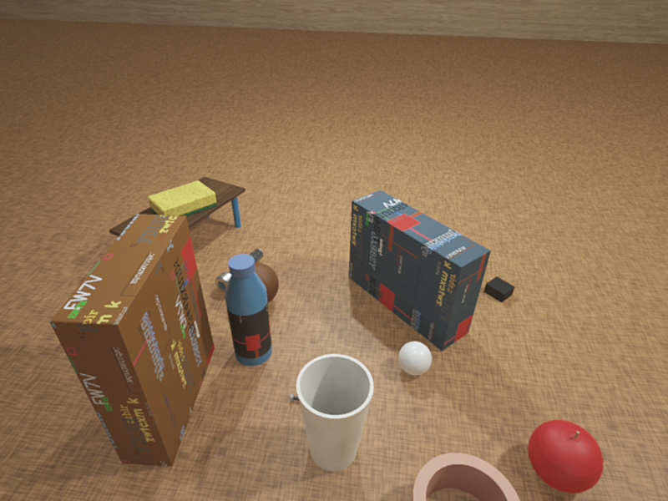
the cup at column 334, row 396 range from camera ... 48.1 cm
the cup at column 334, row 396 to the bottle at column 248, row 312 straight line ... 14.2 cm
the box at column 141, row 338 observed depth ... 38.7 cm
3D dist the sponge at column 183, row 200 to the box at column 141, row 338 ... 39.1 cm
depth at the sponge at column 183, row 200 ... 73.2 cm
the bottle at column 248, row 312 z distance from camera ... 52.6 cm
